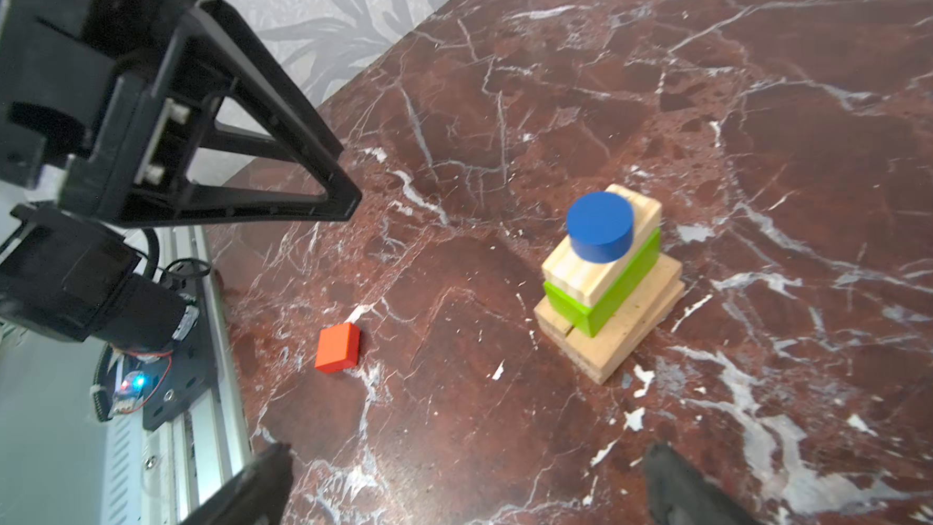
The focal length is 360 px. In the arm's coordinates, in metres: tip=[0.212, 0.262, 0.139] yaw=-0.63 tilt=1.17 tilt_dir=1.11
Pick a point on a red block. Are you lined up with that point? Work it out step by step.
Red block: at (338, 339)
Going straight down, the gripper lands at: (547, 507)
Error right in the picture ≈ -0.148 m
Error up in the picture ≈ 0.109 m
Picture right, in the arm's axes = (cos(yaw), sin(yaw)) = (cos(-0.63), sin(-0.63)) = (0.808, -0.589)
Picture up, in the arm's axes = (-sin(yaw), cos(yaw)) = (0.589, 0.808)
Move = error right × picture right + error up × picture up = -0.148 × (0.808, -0.589) + 0.109 × (0.589, 0.808) = (-0.055, 0.175) m
Goal = tip + move = (0.212, 0.262) + (-0.055, 0.175) = (0.157, 0.437) m
Distance to move = √((-0.055)² + 0.175²) = 0.183 m
Lined up (within 0.02 m)? 0.183 ≥ 0.02, so no
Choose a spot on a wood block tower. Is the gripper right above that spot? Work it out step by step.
Wood block tower: at (612, 282)
Going straight down, the gripper lands at: (547, 507)
Error right in the picture ≈ 0.057 m
Error up in the picture ≈ 0.082 m
Picture right, in the arm's axes = (cos(yaw), sin(yaw)) = (cos(-0.63), sin(-0.63)) = (0.808, -0.589)
Picture up, in the arm's axes = (-sin(yaw), cos(yaw)) = (0.589, 0.808)
Move = error right × picture right + error up × picture up = 0.057 × (0.808, -0.589) + 0.082 × (0.589, 0.808) = (0.094, 0.033) m
Goal = tip + move = (0.212, 0.262) + (0.094, 0.033) = (0.306, 0.295) m
Distance to move = √(0.094² + 0.033²) = 0.100 m
Lined up (within 0.02 m)? 0.100 ≥ 0.02, so no
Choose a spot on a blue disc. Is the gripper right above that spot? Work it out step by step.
Blue disc: at (601, 213)
Going straight down, the gripper lands at: (547, 507)
Error right in the picture ≈ 0.057 m
Error up in the picture ≈ 0.100 m
Picture right, in the arm's axes = (cos(yaw), sin(yaw)) = (cos(-0.63), sin(-0.63)) = (0.808, -0.589)
Picture up, in the arm's axes = (-sin(yaw), cos(yaw)) = (0.589, 0.808)
Move = error right × picture right + error up × picture up = 0.057 × (0.808, -0.589) + 0.100 × (0.589, 0.808) = (0.105, 0.047) m
Goal = tip + move = (0.212, 0.262) + (0.105, 0.047) = (0.317, 0.309) m
Distance to move = √(0.105² + 0.047²) = 0.115 m
Lined up (within 0.02 m)? 0.115 ≥ 0.02, so no
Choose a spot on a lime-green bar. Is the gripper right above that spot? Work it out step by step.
Lime-green bar: at (587, 319)
Going straight down, the gripper lands at: (547, 507)
Error right in the picture ≈ 0.041 m
Error up in the picture ≈ 0.069 m
Picture right, in the arm's axes = (cos(yaw), sin(yaw)) = (cos(-0.63), sin(-0.63)) = (0.808, -0.589)
Picture up, in the arm's axes = (-sin(yaw), cos(yaw)) = (0.589, 0.808)
Move = error right × picture right + error up × picture up = 0.041 × (0.808, -0.589) + 0.069 × (0.589, 0.808) = (0.074, 0.032) m
Goal = tip + move = (0.212, 0.262) + (0.074, 0.032) = (0.286, 0.294) m
Distance to move = √(0.074² + 0.032²) = 0.081 m
Lined up (within 0.02 m)? 0.081 ≥ 0.02, so no
